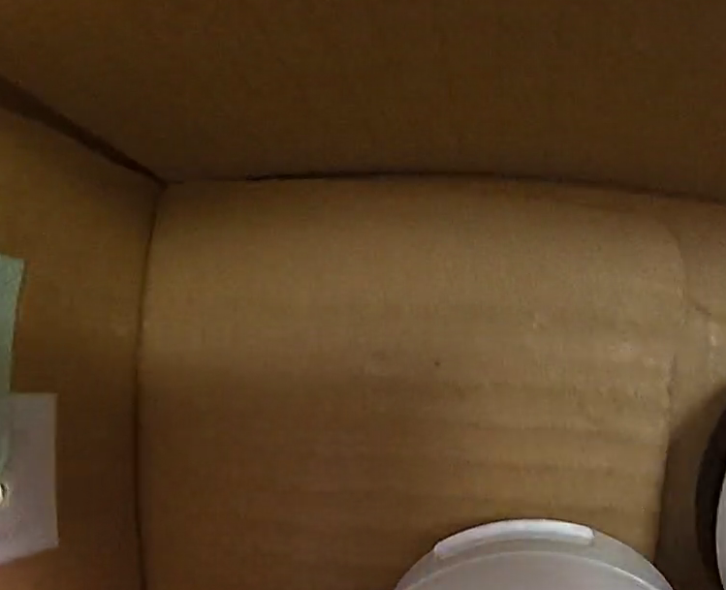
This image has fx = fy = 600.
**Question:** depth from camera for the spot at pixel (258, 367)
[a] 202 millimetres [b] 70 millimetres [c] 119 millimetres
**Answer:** c

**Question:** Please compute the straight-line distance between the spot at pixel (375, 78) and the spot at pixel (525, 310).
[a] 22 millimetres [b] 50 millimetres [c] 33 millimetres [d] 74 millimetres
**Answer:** b

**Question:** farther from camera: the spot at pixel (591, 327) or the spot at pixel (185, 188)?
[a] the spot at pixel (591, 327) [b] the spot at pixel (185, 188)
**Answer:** b

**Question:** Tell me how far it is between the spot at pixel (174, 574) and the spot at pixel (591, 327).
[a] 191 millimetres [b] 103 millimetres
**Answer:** b

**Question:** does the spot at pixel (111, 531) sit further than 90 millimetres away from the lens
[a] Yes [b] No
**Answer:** a

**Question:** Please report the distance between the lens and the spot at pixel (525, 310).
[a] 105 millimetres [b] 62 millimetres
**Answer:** a

